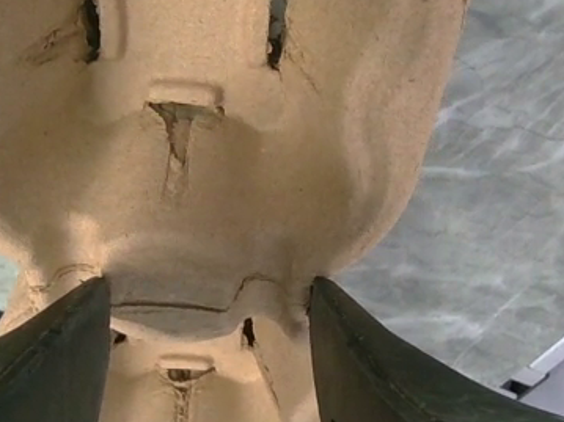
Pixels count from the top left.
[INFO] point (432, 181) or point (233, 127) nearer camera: point (233, 127)
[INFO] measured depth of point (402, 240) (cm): 22.6
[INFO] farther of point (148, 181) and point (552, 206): point (552, 206)
